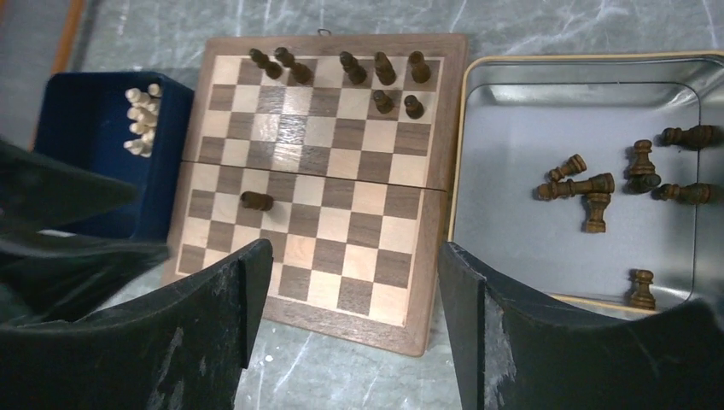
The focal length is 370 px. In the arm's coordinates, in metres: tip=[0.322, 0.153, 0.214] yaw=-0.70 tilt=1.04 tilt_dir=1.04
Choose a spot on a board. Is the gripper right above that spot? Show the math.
Board: at (294, 141)
Spot straight below the gripper: (423, 254)
Offset right in the image ≈ -0.125 m
Offset up in the image ≈ 0.112 m
Image right, in the arm's axes = (cos(yaw), sin(yaw)) = (cos(-0.70), sin(-0.70)) = (0.765, -0.644)
Image up, in the arm's axes = (-sin(yaw), cos(yaw)) = (0.644, 0.765)
Move = offset right · image right + offset up · image up = -0.125 · (0.765, -0.644) + 0.112 · (0.644, 0.765) = (-0.023, 0.166) m
Target = tip + move = (0.322, 0.153) + (-0.023, 0.166) = (0.299, 0.319) m
Length of the move = √((-0.023)² + 0.166²) = 0.168 m
Lined up (within 0.02 m)? 0.168 ≥ 0.02, so no
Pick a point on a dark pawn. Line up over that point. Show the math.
Dark pawn: at (413, 106)
Spot straight below the gripper: (423, 254)
Offset right in the image ≈ -0.001 m
Offset up in the image ≈ 0.124 m
Image right, in the arm's axes = (cos(yaw), sin(yaw)) = (cos(-0.70), sin(-0.70)) = (0.765, -0.644)
Image up, in the arm's axes = (-sin(yaw), cos(yaw)) = (0.644, 0.765)
Move = offset right · image right + offset up · image up = -0.001 · (0.765, -0.644) + 0.124 · (0.644, 0.765) = (0.079, 0.096) m
Target = tip + move = (0.322, 0.153) + (0.079, 0.096) = (0.401, 0.249) m
Length of the move = √(0.079² + 0.096²) = 0.124 m
Lined up before the move (within 0.02 m)? 0.124 ≥ 0.02, so no
